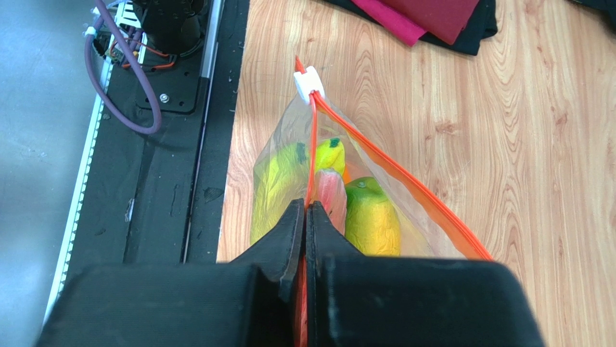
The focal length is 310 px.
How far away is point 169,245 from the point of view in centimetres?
35.4

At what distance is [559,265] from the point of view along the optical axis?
40.2cm

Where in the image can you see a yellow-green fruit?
(370, 217)

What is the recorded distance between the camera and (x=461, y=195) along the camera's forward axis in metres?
0.406

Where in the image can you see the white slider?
[307,79]

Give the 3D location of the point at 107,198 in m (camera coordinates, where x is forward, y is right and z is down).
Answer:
(0.353, -0.225, 0.030)

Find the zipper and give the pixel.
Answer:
[314, 144]

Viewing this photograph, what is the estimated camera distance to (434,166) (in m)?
0.410

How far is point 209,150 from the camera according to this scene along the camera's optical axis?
15.15 inches

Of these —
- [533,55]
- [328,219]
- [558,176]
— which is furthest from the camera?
[533,55]

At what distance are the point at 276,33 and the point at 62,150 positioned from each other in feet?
0.992

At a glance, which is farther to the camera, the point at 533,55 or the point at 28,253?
the point at 533,55

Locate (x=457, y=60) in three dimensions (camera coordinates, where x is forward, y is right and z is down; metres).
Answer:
(0.446, 0.222, -0.161)

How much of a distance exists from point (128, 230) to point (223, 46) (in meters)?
0.259

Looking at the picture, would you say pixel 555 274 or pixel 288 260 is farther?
pixel 555 274

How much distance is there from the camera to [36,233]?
0.340 m

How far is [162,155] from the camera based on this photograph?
371mm

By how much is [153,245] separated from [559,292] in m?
0.507

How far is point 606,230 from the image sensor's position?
42.0 cm

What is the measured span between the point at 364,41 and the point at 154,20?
26.8 cm
